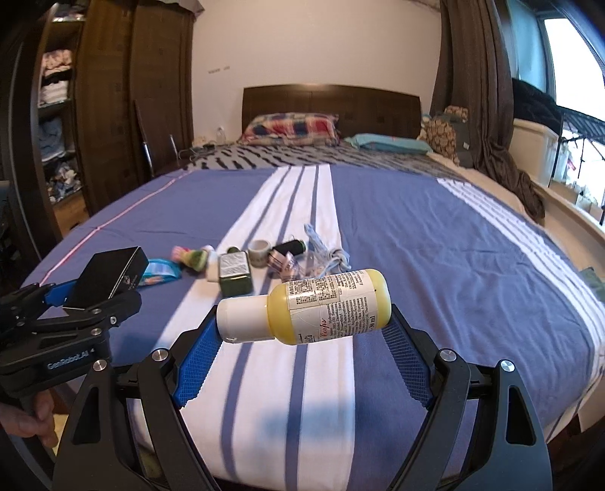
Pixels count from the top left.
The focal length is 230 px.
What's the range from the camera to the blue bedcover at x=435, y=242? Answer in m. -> I'd say 0.377 meters.
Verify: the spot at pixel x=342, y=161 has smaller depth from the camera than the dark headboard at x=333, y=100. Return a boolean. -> True
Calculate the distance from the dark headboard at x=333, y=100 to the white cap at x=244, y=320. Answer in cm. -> Close to 194.0 centimeters.
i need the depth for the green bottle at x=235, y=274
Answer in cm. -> Approximately 26.9 centimeters.
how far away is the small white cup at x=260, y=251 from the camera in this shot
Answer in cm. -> 31.7 centimeters.
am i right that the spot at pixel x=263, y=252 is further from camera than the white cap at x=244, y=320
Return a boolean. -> True
